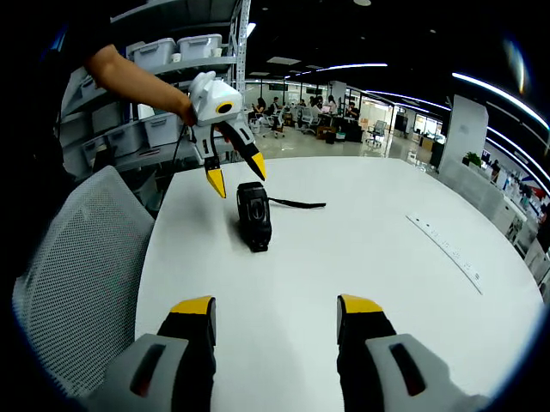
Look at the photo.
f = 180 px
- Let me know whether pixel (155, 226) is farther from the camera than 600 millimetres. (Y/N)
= N.
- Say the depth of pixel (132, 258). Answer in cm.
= 24.4
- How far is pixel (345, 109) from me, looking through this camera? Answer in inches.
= 187.0
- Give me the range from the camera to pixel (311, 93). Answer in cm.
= 522.1
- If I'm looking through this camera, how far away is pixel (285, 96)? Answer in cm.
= 521.9
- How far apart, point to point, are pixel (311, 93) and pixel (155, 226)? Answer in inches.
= 259.3
